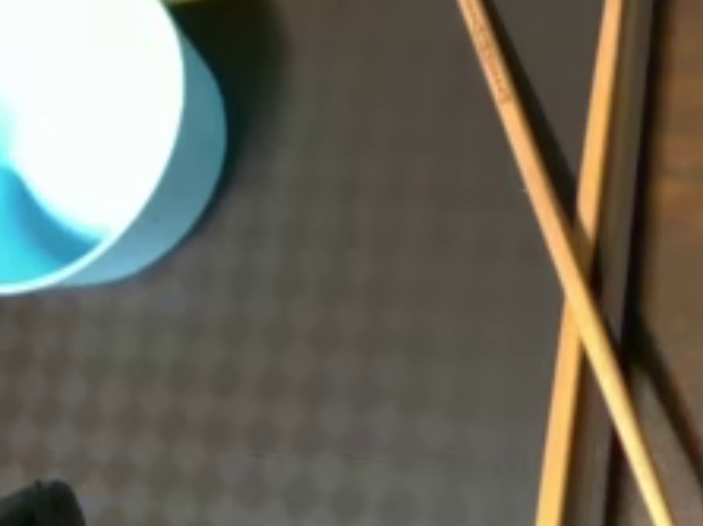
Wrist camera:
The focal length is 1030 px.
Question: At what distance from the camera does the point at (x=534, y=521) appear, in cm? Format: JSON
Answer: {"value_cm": 31.6}

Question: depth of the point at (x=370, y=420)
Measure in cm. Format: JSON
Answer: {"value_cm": 34.8}

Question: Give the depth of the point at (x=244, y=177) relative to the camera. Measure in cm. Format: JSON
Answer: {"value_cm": 38.8}

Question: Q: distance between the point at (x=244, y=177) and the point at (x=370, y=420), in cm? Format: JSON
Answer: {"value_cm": 10.3}

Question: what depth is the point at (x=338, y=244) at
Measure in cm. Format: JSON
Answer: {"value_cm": 36.6}

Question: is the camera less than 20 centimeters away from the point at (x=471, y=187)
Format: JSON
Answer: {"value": false}

